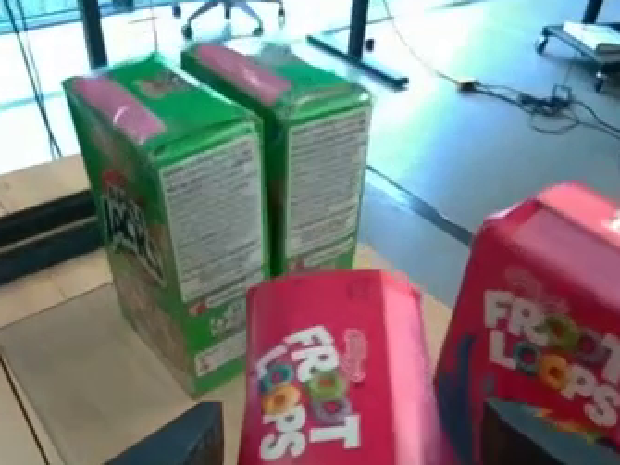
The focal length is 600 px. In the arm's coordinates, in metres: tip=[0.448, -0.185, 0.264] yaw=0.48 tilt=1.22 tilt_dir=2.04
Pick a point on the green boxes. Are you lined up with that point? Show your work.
Green boxes: pixel (217, 208)
Going straight down, the gripper lands at: (360, 423)
Gap right in the image ≈ -0.039 m
Gap up in the image ≈ 0.111 m
Image right, in the arm's axes = (cos(yaw), sin(yaw)) = (cos(0.48), sin(0.48)) = (0.887, 0.462)
Image up, in the arm's axes = (-sin(yaw), cos(yaw)) = (-0.462, 0.887)
Move = gap right · image right + gap up · image up = -0.039 · (0.887, 0.462) + 0.111 · (-0.462, 0.887) = (-0.086, 0.080) m
Goal = tip + move = (0.448, -0.185) + (-0.086, 0.080) = (0.362, -0.105) m
Distance to move = √((-0.086)² + 0.080²) = 0.117 m
Lined up (within 0.02 m)? 0.117 ≥ 0.02, so no
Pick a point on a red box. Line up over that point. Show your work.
Red box: pixel (335, 432)
Going straight down, the gripper lands at: (360, 423)
Gap right in the image ≈ -0.005 m
Gap up in the image ≈ -0.006 m
Image right, in the arm's axes = (cos(yaw), sin(yaw)) = (cos(0.48), sin(0.48)) = (0.887, 0.462)
Image up, in the arm's axes = (-sin(yaw), cos(yaw)) = (-0.462, 0.887)
Move = gap right · image right + gap up · image up = -0.005 · (0.887, 0.462) + (-0.006) · (-0.462, 0.887) = (-0.002, -0.008) m
Goal = tip + move = (0.448, -0.185) + (-0.002, -0.008) = (0.446, -0.193) m
Distance to move = √((-0.002)² + (-0.008)²) = 0.008 m
Lined up already (within 0.02 m)? 0.008 < 0.02, so yes
